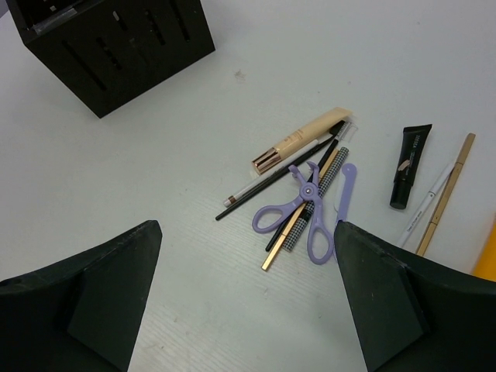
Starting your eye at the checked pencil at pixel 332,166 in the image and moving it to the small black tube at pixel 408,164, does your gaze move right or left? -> right
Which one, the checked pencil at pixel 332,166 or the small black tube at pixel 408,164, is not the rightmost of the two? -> the checked pencil
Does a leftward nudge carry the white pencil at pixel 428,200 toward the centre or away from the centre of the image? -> toward the centre
